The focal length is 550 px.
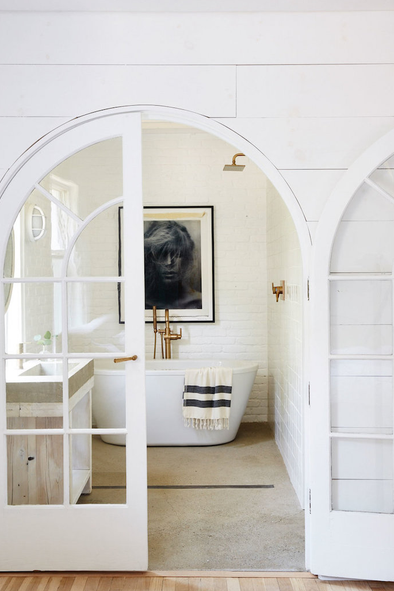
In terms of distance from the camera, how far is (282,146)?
245 centimetres

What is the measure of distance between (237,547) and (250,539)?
0.11 meters

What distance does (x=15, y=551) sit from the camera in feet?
8.13

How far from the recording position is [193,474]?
3785 millimetres

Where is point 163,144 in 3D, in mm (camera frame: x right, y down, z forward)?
(-309, -1376, 4967)

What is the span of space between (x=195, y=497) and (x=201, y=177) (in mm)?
2811

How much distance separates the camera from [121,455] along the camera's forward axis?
2468mm

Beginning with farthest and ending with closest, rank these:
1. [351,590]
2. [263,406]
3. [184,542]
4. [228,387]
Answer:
[263,406] → [228,387] → [184,542] → [351,590]

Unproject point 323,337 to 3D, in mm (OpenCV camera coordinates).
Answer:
(553, 185, 2402)

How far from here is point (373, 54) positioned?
2420 mm

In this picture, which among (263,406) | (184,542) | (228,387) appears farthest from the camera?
(263,406)

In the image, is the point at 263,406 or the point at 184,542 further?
the point at 263,406

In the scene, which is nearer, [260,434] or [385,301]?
[385,301]

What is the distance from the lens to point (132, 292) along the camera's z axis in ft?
8.13

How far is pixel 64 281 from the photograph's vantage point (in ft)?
8.02

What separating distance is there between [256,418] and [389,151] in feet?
10.7

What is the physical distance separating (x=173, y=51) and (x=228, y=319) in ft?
9.68

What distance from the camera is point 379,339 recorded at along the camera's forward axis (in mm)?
2399

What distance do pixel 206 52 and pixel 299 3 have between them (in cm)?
44

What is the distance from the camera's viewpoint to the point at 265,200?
4987 millimetres

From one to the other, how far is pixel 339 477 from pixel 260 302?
270 centimetres

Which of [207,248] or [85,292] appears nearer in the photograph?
[85,292]

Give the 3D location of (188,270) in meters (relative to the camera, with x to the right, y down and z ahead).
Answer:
(-0.07, -0.23, 5.00)
